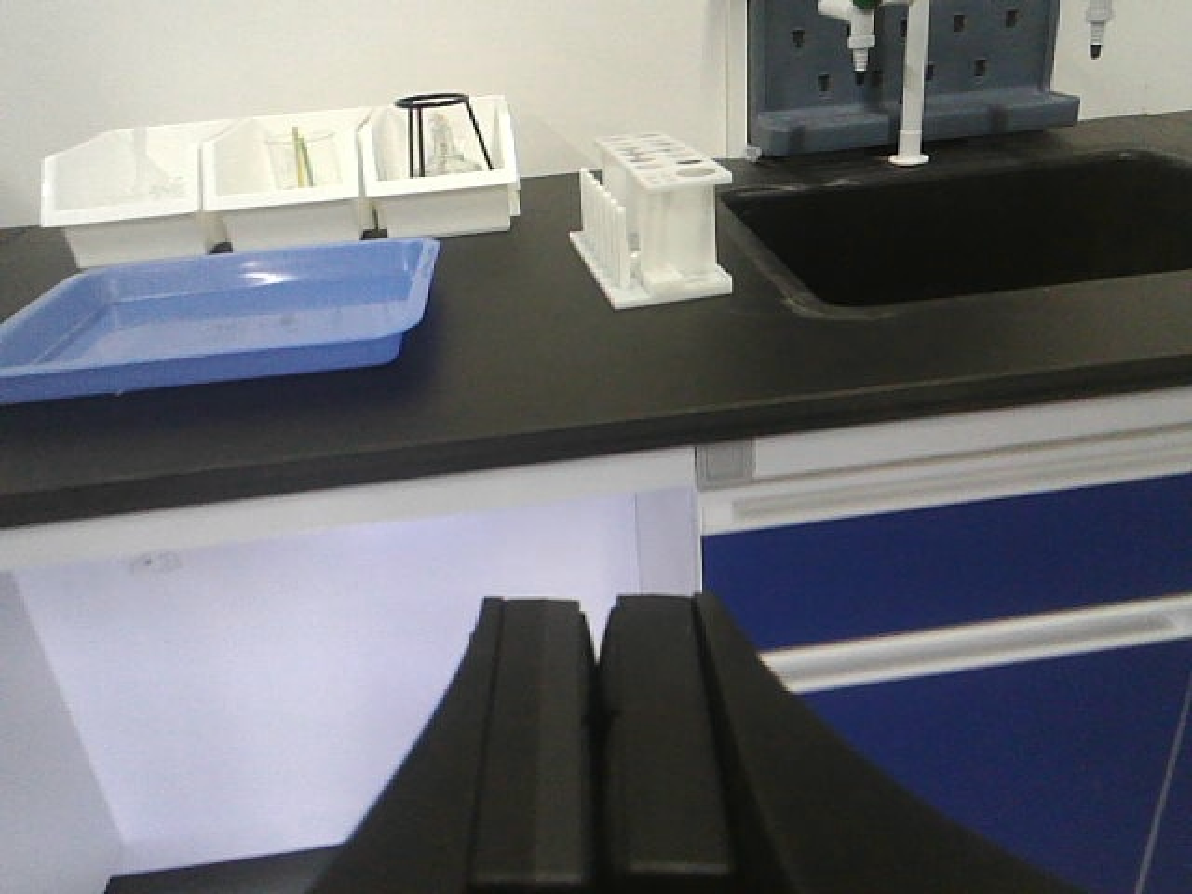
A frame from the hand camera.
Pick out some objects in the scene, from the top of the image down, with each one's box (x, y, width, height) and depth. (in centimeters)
1. white lab faucet: [818, 0, 296, 166]; 105.3 cm
2. dark gray drying rack: [749, 0, 329, 156]; 120.6 cm
3. black wire stand: [395, 93, 99, 84]; 97.5 cm
4. white plastic bin: [359, 95, 161, 143]; 96.4 cm
5. white plastic bin: [201, 108, 171, 142]; 102.1 cm
6. white plastic bin: [41, 121, 188, 147]; 107.5 cm
7. white test tube rack: [570, 134, 162, 175]; 75.7 cm
8. black sink: [723, 151, 469, 156]; 109.1 cm
9. blue plastic tray: [0, 238, 438, 166]; 80.7 cm

